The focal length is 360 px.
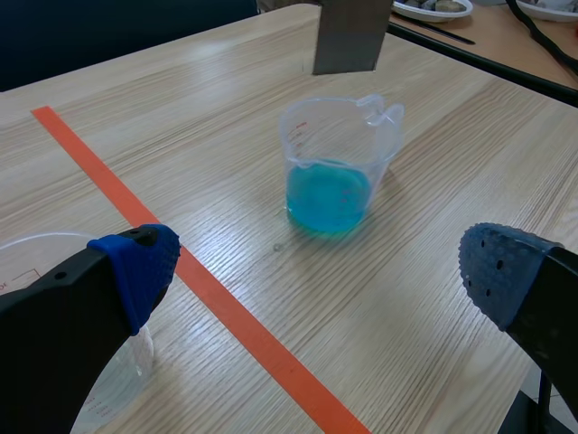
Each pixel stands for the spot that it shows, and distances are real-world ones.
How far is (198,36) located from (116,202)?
37.5 cm

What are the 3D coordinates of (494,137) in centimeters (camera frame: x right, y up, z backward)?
(24.6, 10.4, -42.7)

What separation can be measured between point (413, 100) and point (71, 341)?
1.600 feet

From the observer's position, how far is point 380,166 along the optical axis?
264 millimetres

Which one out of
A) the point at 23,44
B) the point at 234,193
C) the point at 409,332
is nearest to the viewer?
the point at 409,332

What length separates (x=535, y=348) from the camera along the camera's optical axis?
0.083m

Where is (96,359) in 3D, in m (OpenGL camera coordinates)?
(-0.046, -0.032, -0.082)

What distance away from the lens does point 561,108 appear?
0.484 m

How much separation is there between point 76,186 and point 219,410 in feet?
0.819

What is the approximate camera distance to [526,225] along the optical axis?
337mm

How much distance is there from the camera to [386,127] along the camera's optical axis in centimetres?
28.7

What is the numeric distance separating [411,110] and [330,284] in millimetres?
287

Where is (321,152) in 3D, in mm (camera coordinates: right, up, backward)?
(29, 69, -344)

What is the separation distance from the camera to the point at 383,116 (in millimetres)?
289

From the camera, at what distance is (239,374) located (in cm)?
23.3

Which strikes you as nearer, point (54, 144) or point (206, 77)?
point (54, 144)

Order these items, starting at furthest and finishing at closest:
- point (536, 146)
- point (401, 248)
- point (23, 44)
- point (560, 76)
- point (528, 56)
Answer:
point (528, 56) → point (560, 76) → point (23, 44) → point (536, 146) → point (401, 248)

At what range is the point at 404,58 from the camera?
0.556 meters

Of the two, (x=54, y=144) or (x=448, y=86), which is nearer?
(x=54, y=144)

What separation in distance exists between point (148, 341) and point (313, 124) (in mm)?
217

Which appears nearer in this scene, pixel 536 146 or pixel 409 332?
pixel 409 332

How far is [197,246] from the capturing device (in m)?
0.298

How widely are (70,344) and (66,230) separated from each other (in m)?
0.271
